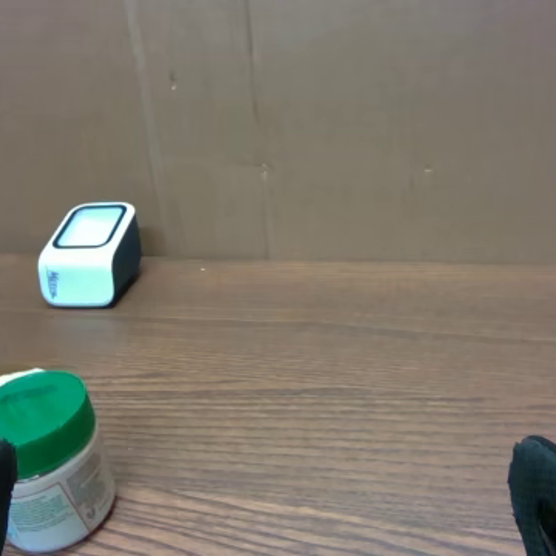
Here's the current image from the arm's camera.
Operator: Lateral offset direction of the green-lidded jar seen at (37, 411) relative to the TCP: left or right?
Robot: left
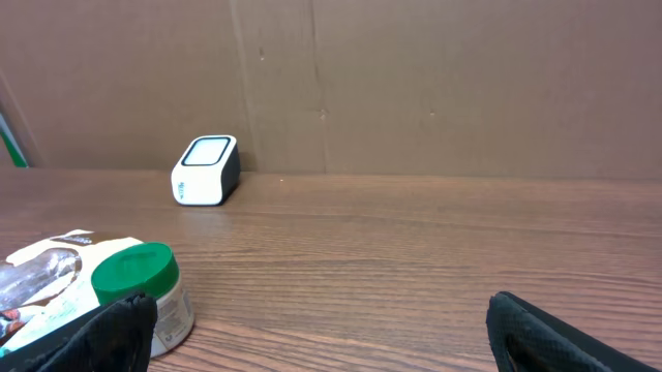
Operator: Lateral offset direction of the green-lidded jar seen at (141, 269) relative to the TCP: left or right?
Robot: left
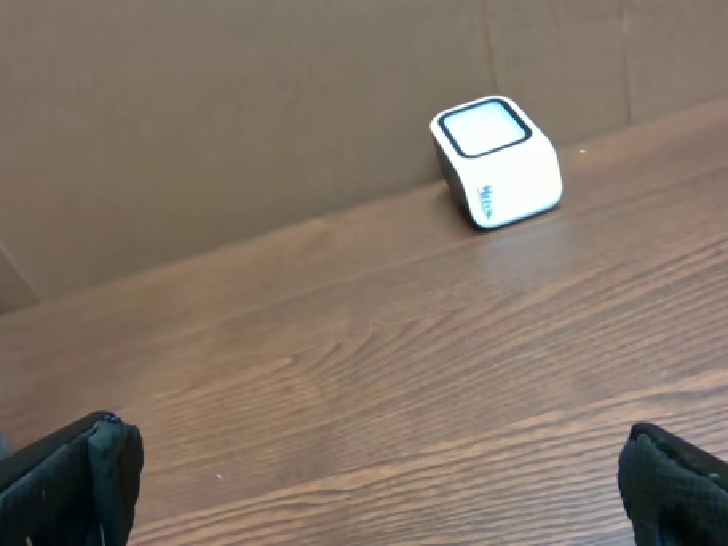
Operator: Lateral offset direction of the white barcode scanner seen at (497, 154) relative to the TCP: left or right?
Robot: right
